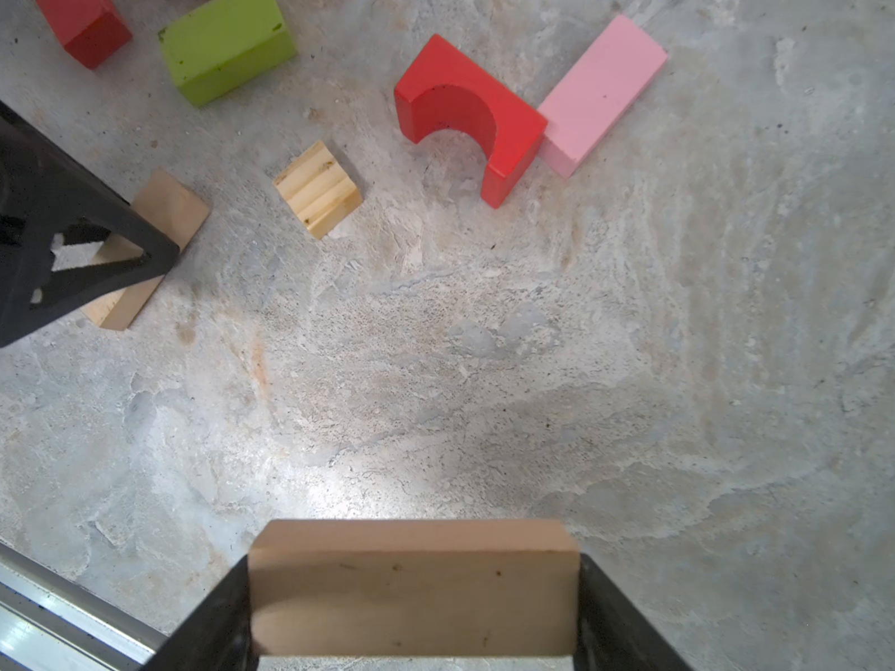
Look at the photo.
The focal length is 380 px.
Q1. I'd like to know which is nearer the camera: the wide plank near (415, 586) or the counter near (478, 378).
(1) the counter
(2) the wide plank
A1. 2

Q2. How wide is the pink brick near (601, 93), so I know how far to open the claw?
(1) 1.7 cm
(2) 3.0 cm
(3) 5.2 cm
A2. 2

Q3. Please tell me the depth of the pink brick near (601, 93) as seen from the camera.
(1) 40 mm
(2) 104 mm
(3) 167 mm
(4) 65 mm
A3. 3

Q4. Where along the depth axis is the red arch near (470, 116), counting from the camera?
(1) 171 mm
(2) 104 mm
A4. 1

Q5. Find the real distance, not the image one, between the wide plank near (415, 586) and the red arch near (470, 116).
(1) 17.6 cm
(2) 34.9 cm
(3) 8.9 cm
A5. 1

